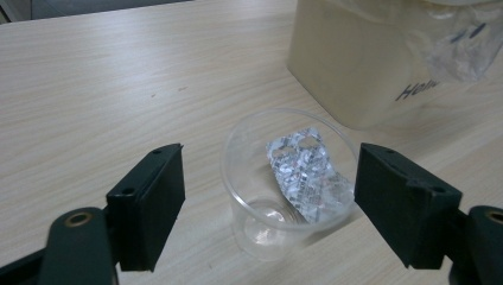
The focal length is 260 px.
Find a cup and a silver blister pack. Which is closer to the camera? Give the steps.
Cup: pixel (271, 228), depth ≈ 20.1 cm
Silver blister pack: pixel (314, 187), depth ≈ 22.4 cm
Comparison: 20.1 < 22.4
Closer: cup
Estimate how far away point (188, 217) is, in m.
0.20
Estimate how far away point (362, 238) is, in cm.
20.4
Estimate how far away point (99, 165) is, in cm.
21.9
